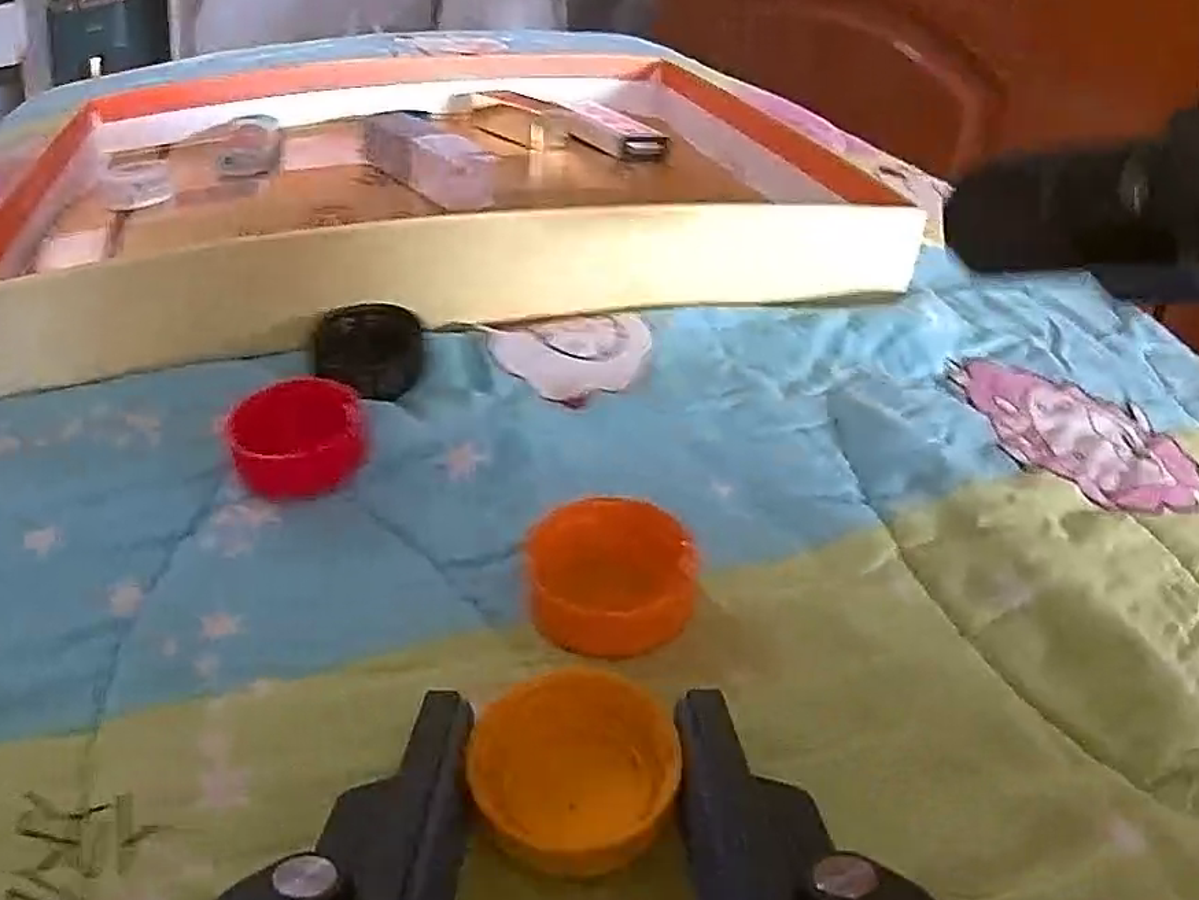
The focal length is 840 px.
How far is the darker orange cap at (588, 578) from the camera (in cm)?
14.7
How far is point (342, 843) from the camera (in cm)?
8.8
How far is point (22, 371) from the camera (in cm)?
18.7
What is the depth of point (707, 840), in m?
0.090
